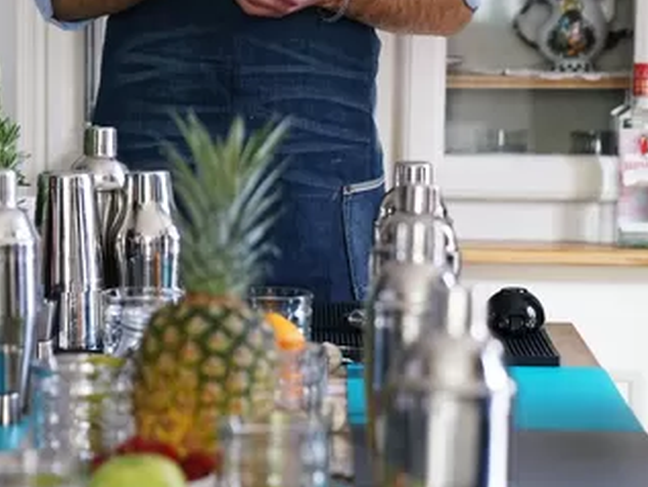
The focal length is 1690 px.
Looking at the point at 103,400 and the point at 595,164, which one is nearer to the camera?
the point at 103,400

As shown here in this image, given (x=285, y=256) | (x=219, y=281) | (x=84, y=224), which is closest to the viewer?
(x=219, y=281)

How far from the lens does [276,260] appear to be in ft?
7.72

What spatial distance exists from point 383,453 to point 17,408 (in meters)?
0.44

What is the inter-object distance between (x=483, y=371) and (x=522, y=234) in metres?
2.32

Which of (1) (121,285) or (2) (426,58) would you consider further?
(2) (426,58)

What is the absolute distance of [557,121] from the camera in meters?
3.17

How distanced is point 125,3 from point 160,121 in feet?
0.59

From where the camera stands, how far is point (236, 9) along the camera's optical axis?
241cm

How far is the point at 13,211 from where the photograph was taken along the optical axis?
142cm

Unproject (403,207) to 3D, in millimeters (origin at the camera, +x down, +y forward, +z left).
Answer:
(-35, 1643, -77)

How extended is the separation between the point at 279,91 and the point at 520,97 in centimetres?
87

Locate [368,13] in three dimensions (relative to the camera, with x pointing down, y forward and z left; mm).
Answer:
(-324, 2391, -63)

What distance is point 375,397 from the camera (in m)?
1.20

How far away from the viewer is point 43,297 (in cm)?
168

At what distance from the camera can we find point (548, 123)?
317 cm

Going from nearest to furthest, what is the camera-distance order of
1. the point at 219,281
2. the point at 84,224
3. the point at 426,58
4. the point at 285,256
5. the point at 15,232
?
the point at 219,281, the point at 15,232, the point at 84,224, the point at 285,256, the point at 426,58

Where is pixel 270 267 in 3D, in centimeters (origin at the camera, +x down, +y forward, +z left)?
(3, 234, 7)

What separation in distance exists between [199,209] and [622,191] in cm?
203

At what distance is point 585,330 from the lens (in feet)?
9.93

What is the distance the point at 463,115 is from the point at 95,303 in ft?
5.20

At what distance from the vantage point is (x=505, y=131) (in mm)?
3173

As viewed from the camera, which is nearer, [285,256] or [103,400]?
[103,400]
